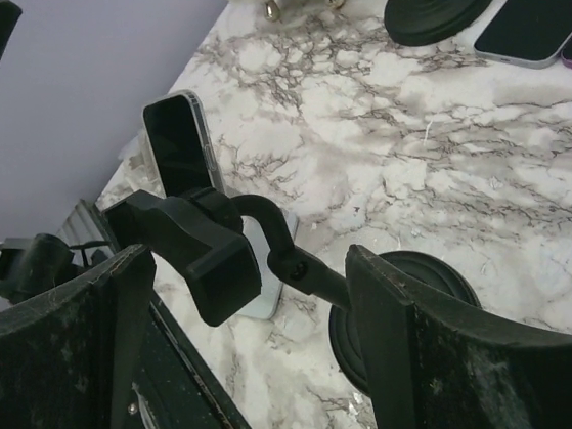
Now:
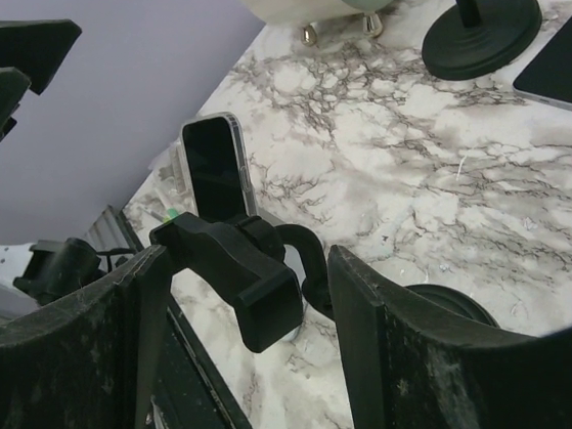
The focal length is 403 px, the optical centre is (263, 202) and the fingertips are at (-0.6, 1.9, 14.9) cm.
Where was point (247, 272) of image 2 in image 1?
[199, 243]
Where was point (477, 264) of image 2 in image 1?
[447, 227]
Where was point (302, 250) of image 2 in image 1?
[263, 221]
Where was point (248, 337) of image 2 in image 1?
[203, 310]
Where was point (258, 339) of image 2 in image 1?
[215, 312]
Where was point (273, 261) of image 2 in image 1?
[227, 231]
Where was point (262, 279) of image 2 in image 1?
[213, 248]
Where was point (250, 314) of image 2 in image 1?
[202, 286]
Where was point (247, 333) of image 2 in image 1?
[201, 306]
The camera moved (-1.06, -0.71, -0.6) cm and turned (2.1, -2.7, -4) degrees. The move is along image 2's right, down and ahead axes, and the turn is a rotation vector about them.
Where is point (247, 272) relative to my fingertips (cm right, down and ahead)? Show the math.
In image 1: (199, 243)
Lens distortion: small
Corrected for the turn = (199, 243) rotated by (-2.1, 2.7, 4) degrees = (215, 254)
Disparity in x = 215 - 247 = -32 px
Pixels from centre = 215 - 263 = -48 px
Depth = (focal length * move right - pixels from centre * move ahead) / disparity = (403 * (-1.06) - (-48) * (-0.6)) / (-32) = (-427.18 - 28.8) / (-32) = -455.98 / (-32) = 14.2 cm
Right of the camera = (x - centre x) * depth / focal length = (247 - 263) * 14.2 / 403 = -0.6 cm
Down from the camera = (y - centre y) * depth / focal length = (272 - 202) * 14.2 / 403 = 2.5 cm
From the fingertips = (right, down, depth) - fingertips = (-0.6, 2.5, 14.2) - (-0.6, 1.9, 14.9) = (0.0, 0.6, -0.7) cm
Between the fingers? yes
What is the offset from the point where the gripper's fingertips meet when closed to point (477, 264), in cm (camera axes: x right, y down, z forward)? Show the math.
In image 1: (447, 227)
Lens distortion: small
Corrected for the turn = (447, 227) rotated by (-2.1, 2.7, 4) degrees = (468, 256)
Disparity in x = 468 - 477 = -9 px, too small to triangulate
Estimated depth ~ 30.7 cm
Right of the camera ~ 16.5 cm
Down from the camera ~ 4.8 cm
From the fingertips = (right, down, depth) - fingertips = (16.5, 4.8, 30.7) - (-0.6, 1.9, 14.9) = (17.1, 2.9, 15.8) cm
Between the fingers? no
